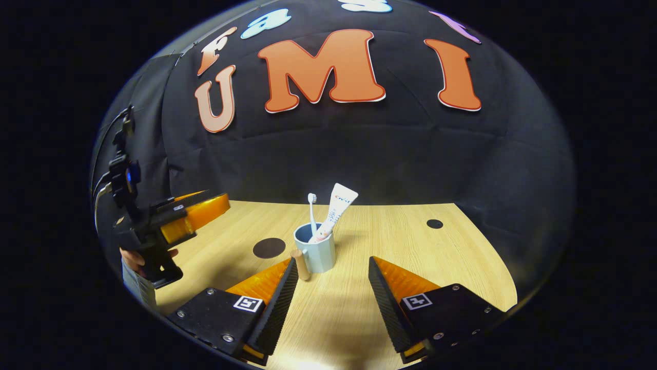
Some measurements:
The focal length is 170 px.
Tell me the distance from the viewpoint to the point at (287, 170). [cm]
It's 58.1 centimetres away.

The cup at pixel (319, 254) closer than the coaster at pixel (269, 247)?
yes

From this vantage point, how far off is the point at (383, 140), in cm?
The camera is 44.3 centimetres from the point at (383, 140).

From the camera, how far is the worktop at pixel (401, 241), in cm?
Around 38.3 centimetres.

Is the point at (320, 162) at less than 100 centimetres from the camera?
yes

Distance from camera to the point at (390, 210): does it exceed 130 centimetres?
no

